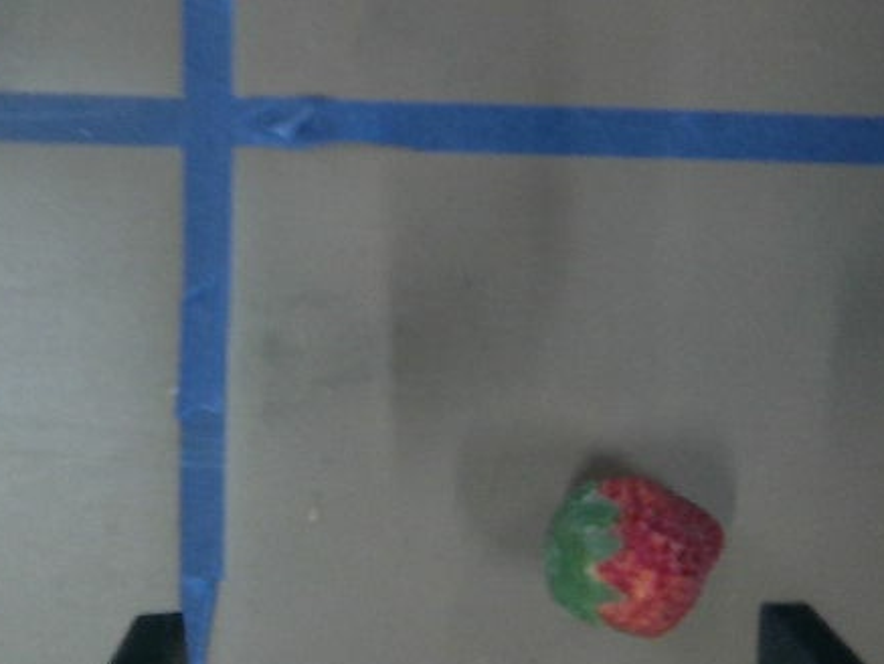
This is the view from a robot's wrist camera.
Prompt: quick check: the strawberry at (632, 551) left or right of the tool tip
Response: Right

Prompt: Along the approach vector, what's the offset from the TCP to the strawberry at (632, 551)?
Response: 1.0 inches

